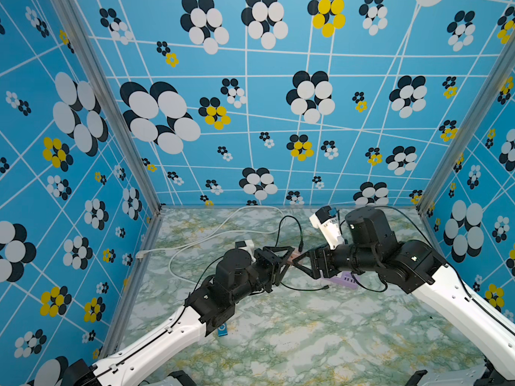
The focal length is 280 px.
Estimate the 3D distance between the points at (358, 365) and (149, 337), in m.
0.617
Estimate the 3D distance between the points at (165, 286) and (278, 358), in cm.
46.5
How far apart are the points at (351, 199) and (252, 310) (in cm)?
66.7
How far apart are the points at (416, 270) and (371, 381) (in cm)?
50.4
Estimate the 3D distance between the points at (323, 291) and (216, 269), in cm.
52.9
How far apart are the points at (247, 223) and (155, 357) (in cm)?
75.8
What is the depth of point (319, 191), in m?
1.214
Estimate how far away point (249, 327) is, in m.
0.892
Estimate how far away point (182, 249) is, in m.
1.088
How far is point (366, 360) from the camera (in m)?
0.829
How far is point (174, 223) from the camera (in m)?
1.178
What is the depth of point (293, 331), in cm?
88.7
